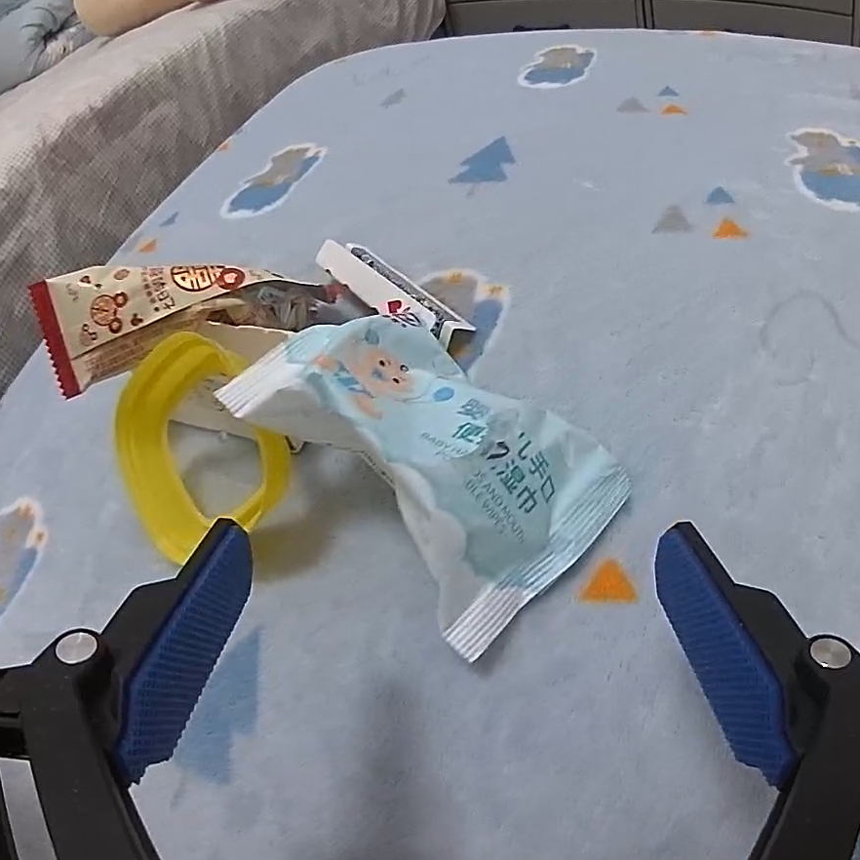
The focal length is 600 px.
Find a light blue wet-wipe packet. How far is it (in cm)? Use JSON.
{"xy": [454, 459], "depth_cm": 15.2}
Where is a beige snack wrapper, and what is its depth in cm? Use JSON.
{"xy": [144, 317], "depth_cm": 20.6}
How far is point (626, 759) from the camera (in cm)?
12.7
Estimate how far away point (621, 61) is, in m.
0.40
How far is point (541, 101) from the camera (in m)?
0.38
